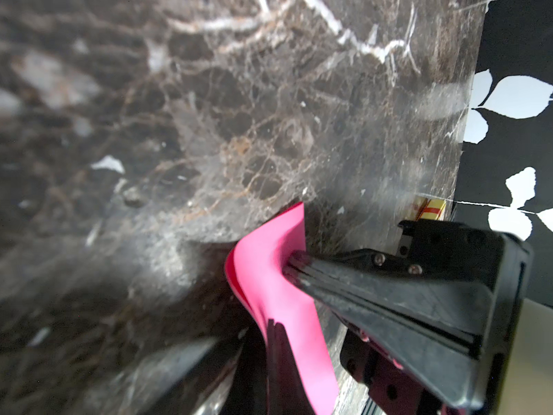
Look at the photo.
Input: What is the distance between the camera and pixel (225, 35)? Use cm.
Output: about 6.3 centimetres
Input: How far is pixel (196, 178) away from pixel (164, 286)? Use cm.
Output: about 3.0 centimetres
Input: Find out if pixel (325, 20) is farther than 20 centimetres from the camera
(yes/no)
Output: no
